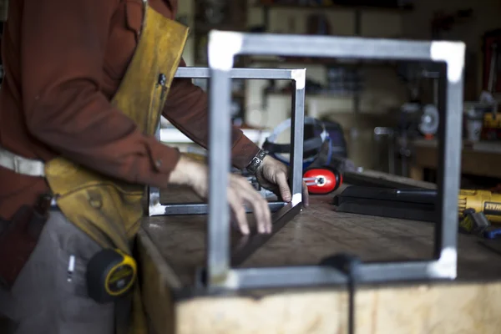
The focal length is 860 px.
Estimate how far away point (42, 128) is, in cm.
125.0
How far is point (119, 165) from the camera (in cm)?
126.2
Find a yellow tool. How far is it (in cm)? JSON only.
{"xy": [110, 275], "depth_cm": 130.7}
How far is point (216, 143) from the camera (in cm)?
109.3
